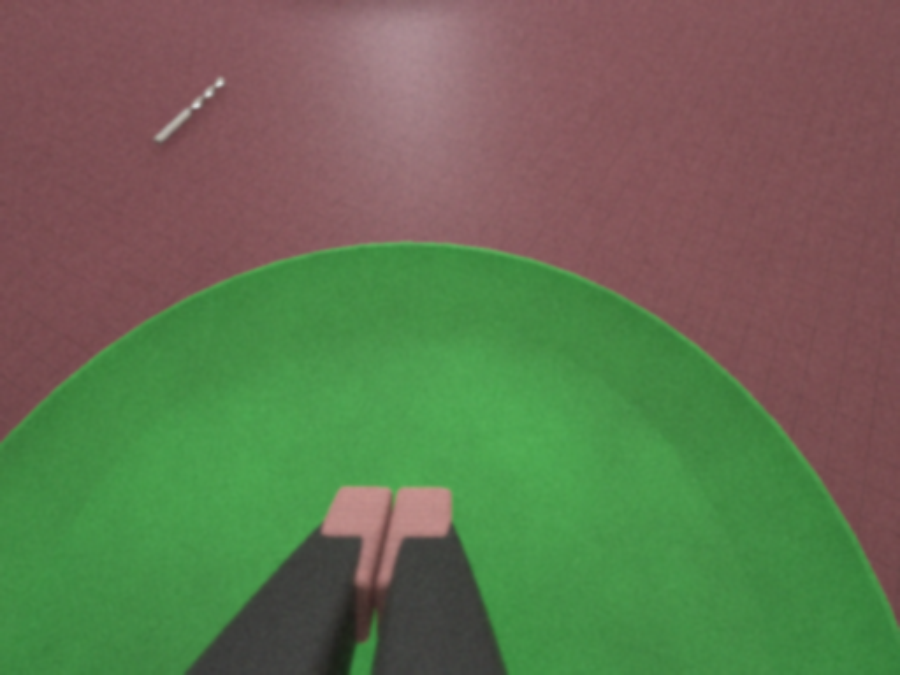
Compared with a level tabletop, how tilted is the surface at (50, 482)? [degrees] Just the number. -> 29
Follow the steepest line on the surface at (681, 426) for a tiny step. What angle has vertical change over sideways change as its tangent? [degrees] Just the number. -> 27
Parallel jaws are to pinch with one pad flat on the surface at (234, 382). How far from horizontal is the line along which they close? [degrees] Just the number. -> 90
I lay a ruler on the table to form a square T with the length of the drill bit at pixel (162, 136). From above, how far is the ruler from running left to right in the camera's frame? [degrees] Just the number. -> 19
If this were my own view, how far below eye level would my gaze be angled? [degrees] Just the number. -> 56
